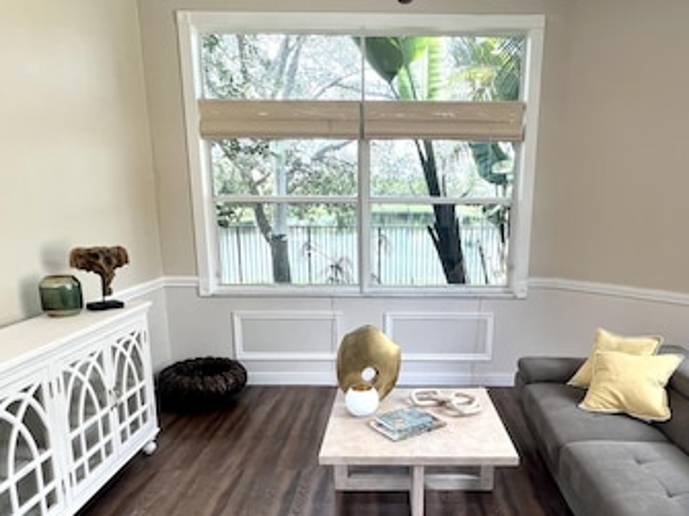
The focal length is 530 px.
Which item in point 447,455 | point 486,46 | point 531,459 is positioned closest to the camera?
point 447,455

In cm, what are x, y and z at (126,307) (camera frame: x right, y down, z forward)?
(-111, 28, 284)

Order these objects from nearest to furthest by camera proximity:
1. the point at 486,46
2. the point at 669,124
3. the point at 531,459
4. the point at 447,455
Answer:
the point at 447,455 < the point at 531,459 < the point at 669,124 < the point at 486,46

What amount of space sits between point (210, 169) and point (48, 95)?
4.35 ft

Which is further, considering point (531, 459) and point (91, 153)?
point (91, 153)

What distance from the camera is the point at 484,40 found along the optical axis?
386 cm

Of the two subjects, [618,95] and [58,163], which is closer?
[58,163]

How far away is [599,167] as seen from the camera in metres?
3.56

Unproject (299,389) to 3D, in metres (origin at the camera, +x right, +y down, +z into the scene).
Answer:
(-0.33, 1.03, 3.98)

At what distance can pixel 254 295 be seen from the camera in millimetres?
4064

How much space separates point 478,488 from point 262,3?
11.1 ft

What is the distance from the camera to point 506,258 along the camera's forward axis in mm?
3964

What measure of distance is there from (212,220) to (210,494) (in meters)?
2.16

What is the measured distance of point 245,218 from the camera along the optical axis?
414cm

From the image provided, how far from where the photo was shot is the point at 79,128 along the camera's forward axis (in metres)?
3.15

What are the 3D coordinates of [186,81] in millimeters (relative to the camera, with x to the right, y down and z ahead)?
(-1061, -1180, 3956)

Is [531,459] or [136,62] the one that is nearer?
[531,459]

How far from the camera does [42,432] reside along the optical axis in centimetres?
212

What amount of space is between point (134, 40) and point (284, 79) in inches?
39.0

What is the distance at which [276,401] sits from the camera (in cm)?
374

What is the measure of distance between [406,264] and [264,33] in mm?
1902

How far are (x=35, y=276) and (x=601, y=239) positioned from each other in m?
3.40

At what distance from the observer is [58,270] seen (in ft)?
9.53
